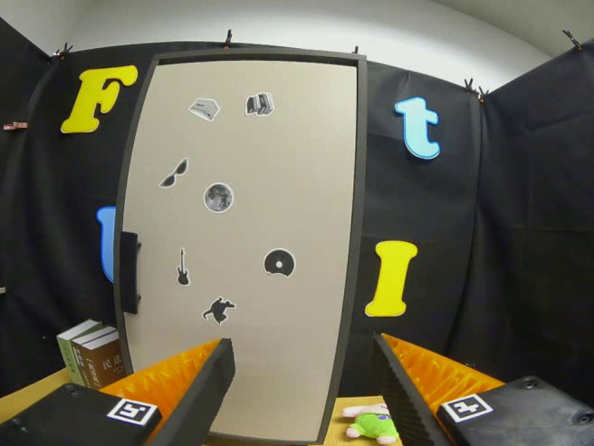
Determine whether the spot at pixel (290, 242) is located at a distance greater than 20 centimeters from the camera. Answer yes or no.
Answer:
Yes.
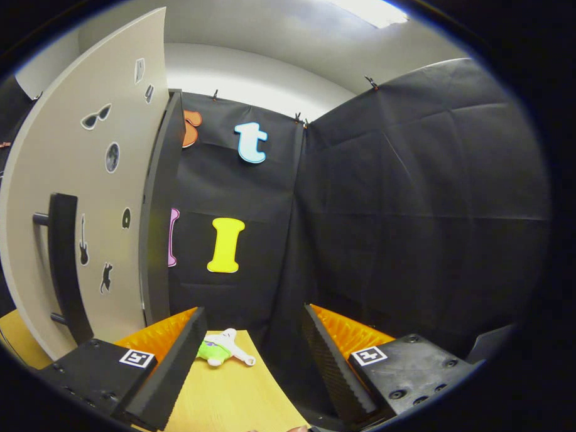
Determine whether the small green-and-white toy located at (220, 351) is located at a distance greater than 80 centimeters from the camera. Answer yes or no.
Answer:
No.
